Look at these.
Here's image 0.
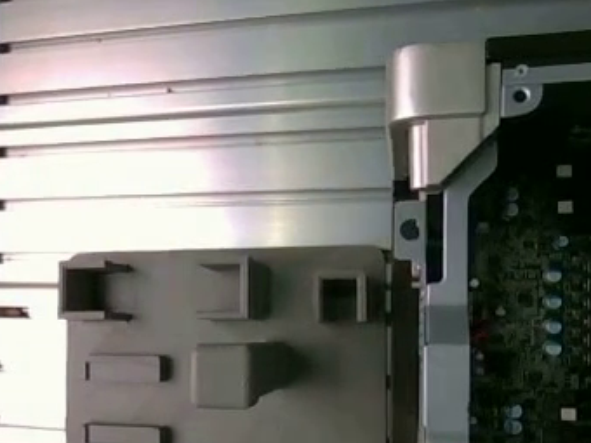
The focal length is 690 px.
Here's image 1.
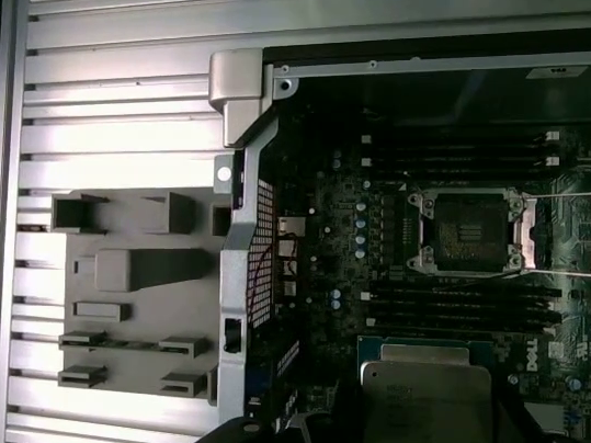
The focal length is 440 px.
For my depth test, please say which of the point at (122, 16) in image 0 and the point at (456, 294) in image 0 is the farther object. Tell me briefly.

The farther one is the point at (122, 16) in image 0.

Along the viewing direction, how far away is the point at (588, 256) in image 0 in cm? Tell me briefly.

It's roughly 34.4 centimeters from the lens.

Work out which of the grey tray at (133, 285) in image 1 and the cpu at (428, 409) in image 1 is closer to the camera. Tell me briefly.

The cpu sits closer.

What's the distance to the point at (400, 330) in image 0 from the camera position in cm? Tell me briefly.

The point at (400, 330) in image 0 sits about 34.2 centimeters away.

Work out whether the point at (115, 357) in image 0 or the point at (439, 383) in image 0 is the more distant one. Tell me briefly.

The point at (115, 357) in image 0 is further.

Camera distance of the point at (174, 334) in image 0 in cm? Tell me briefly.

The camera is 36.9 centimeters from the point at (174, 334) in image 0.

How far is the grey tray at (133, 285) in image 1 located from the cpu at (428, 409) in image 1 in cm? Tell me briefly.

The distance is about 19.1 centimeters.

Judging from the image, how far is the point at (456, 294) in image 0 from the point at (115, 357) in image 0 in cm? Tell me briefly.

Roughly 19.9 centimeters in a straight line.

